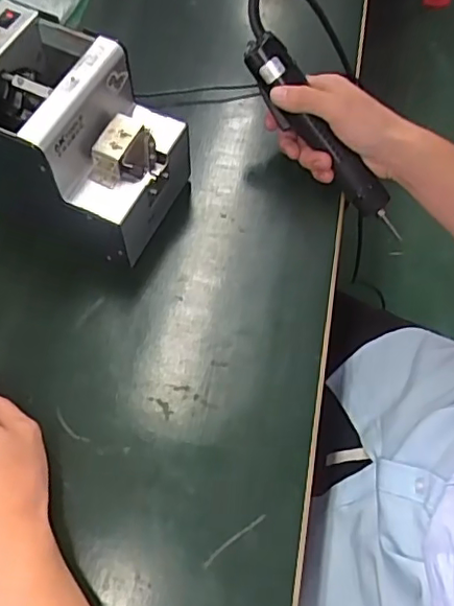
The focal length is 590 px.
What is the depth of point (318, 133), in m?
0.56
